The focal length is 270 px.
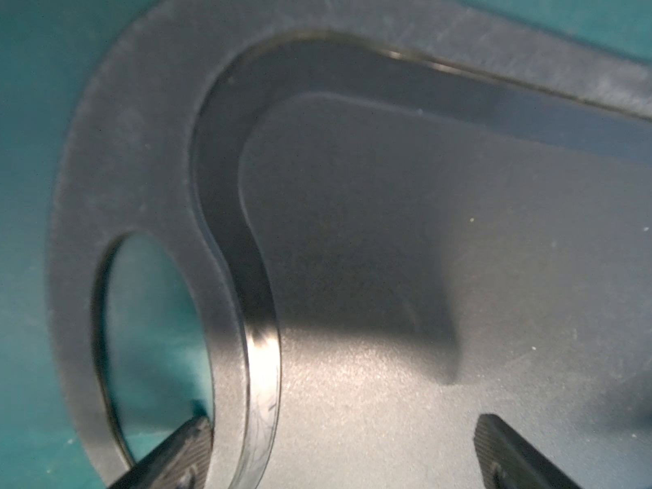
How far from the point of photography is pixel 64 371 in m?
0.08

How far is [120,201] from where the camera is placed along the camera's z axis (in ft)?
0.23

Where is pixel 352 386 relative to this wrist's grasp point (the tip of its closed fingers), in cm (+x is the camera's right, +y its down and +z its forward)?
(0.2, -0.8, 0.1)

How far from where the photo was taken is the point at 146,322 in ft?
0.26

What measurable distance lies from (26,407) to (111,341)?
0.111 feet

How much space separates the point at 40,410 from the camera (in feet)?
0.28

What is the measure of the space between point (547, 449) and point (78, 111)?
0.21m

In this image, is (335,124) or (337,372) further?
(337,372)

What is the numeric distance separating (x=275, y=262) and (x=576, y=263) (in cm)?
9.6

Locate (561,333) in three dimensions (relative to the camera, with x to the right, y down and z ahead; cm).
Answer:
(8.8, 3.1, 9.4)

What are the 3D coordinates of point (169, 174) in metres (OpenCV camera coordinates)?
(-0.036, -0.015, 0.068)

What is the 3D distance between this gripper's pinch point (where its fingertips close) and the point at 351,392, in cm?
0.6

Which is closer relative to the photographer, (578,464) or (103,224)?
(103,224)

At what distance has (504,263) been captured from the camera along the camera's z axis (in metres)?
0.08

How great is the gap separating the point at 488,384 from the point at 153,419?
0.393 feet

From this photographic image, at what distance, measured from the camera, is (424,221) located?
7.4 cm

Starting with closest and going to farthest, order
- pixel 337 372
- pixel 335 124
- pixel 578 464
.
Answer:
pixel 335 124 → pixel 337 372 → pixel 578 464

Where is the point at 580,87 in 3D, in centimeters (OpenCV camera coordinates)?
(6.3, -3.7, 6.5)

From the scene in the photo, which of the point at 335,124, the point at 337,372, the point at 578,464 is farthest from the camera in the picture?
the point at 578,464

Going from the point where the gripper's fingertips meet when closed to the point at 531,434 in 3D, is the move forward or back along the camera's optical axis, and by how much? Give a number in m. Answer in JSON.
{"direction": "forward", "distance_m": 0.023}

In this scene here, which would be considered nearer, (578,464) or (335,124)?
(335,124)

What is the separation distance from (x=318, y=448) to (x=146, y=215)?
0.317ft

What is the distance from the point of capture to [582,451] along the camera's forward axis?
0.414 ft

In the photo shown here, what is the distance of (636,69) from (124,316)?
0.14 m

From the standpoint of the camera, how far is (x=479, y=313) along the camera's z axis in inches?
3.43

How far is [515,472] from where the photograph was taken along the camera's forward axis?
6.6 cm

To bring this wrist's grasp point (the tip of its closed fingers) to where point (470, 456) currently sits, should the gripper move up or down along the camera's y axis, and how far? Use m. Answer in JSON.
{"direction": "down", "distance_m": 0.036}
